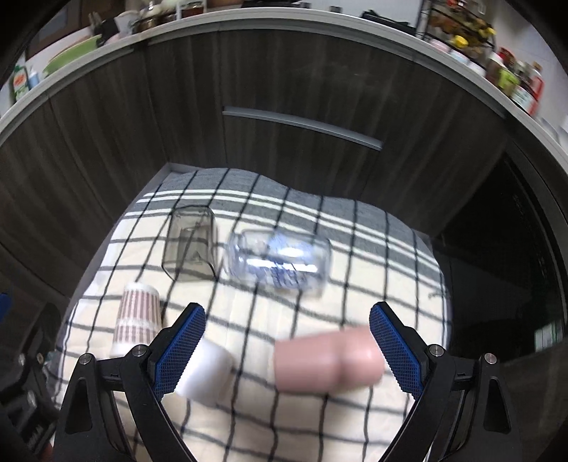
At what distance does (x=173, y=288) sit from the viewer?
266mm

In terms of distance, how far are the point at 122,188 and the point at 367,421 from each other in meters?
1.094

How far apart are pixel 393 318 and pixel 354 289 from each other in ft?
0.676

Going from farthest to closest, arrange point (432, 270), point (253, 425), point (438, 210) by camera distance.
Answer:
point (438, 210) > point (432, 270) > point (253, 425)

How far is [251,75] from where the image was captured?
1.795ft

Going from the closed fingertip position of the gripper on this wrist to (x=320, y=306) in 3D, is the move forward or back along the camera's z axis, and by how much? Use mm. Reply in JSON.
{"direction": "forward", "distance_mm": 146}

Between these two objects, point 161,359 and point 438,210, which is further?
point 438,210

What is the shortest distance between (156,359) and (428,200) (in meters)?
0.919

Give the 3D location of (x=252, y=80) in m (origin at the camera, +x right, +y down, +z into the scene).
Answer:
(-0.114, -0.536, 0.562)

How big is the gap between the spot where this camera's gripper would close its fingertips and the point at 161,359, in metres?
0.081

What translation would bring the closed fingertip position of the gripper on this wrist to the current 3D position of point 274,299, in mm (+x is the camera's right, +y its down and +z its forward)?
(-18, 34, 147)

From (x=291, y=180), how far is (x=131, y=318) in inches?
31.66

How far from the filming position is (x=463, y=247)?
600mm

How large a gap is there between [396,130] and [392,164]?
13.3cm

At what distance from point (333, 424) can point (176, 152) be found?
1163 mm

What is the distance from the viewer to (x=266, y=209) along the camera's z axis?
353mm

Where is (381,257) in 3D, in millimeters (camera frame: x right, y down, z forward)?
(147, 20, 323)

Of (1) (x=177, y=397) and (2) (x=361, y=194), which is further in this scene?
(2) (x=361, y=194)

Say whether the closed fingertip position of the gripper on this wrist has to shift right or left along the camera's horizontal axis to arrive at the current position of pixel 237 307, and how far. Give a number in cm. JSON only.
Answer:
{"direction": "left", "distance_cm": 6.5}

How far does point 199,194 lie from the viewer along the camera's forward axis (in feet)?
1.181

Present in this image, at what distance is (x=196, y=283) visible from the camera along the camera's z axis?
0.899 feet

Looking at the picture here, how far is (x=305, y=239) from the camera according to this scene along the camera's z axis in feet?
0.806

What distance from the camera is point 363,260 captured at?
12.49 inches

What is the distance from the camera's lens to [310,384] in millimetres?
180

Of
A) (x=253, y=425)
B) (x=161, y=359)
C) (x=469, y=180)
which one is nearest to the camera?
(x=161, y=359)

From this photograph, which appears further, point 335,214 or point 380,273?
point 335,214

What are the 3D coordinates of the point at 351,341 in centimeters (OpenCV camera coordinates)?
(6.2, 9.4, 19.1)
